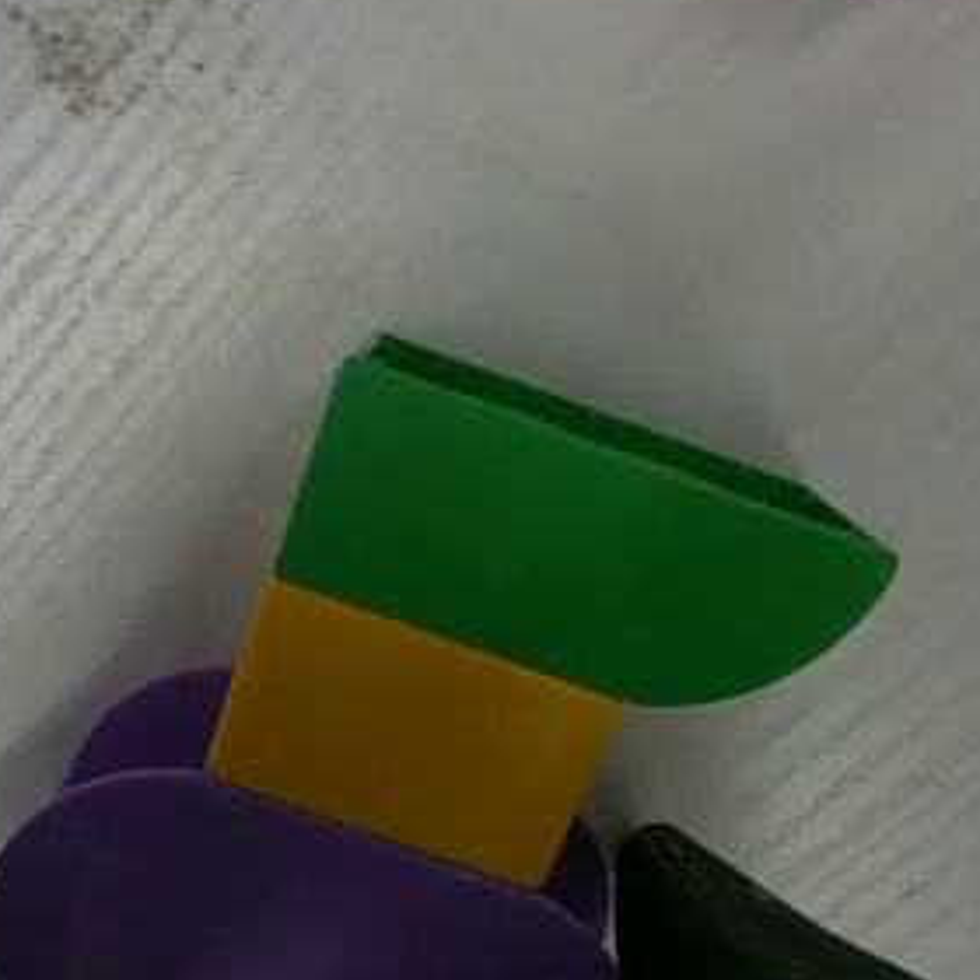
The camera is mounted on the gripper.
**Question:** From the image, estimate how long the yellow brick near <407, 736> really is. Give it in centimeters. Number only.
**Answer:** 3.1

**Question:** Give the depth of the yellow brick near <407, 736> relative to the camera. Give it in centimeters. Number only.
**Answer:** 11.6

**Question:** Not the length, the width: how wide is the yellow brick near <407, 736> (centimeters)? Number only.
**Answer:** 1.8

